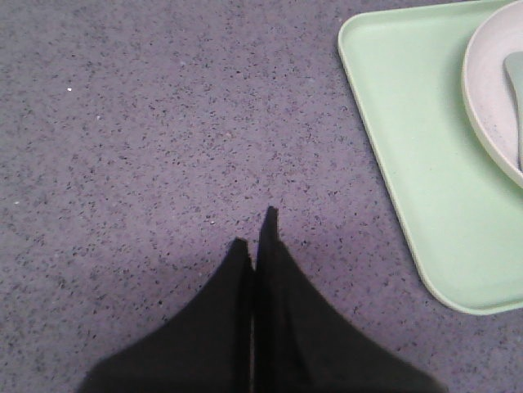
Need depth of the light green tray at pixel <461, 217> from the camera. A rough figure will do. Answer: Maybe 295 millimetres.
